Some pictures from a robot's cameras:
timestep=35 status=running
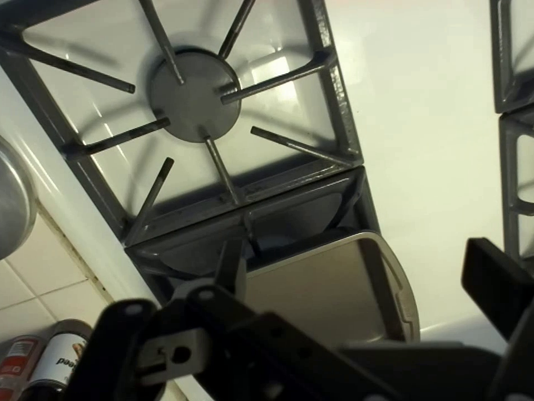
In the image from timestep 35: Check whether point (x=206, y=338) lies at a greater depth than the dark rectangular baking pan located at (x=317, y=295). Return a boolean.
false
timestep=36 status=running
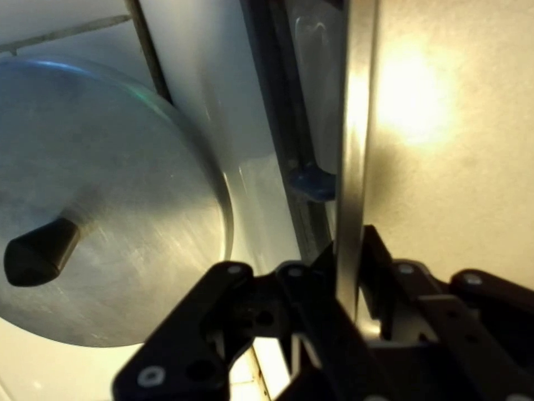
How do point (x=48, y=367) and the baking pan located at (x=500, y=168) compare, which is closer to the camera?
the baking pan located at (x=500, y=168)
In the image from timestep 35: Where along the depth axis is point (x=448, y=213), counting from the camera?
45.6 centimetres
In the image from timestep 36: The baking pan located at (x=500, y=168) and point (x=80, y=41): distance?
19.4 centimetres
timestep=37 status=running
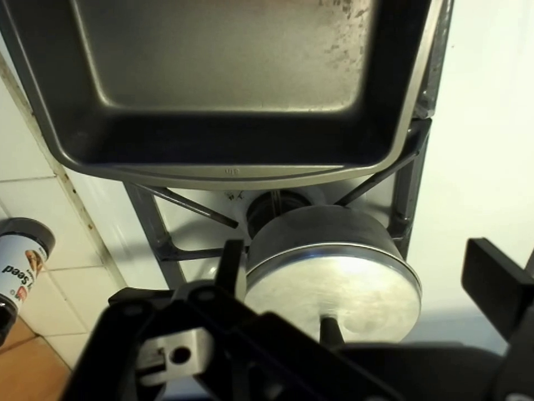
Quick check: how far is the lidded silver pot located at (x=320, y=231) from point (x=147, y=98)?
15.9 centimetres
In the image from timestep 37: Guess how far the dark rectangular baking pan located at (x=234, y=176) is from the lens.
26.9 centimetres
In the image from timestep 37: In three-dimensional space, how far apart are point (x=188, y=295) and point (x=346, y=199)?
25.7 centimetres
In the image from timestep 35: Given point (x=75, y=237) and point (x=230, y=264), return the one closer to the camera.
point (x=230, y=264)
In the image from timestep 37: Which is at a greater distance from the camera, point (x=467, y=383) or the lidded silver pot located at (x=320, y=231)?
the lidded silver pot located at (x=320, y=231)
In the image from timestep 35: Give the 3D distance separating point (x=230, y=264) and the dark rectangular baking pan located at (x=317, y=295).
33.7 centimetres
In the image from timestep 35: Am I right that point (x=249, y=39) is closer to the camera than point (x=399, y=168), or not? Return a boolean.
true
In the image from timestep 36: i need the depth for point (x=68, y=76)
17.0 centimetres
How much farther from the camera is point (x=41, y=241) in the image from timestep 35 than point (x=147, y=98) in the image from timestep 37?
12.9 centimetres
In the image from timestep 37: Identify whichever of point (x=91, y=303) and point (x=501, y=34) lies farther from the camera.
point (x=91, y=303)
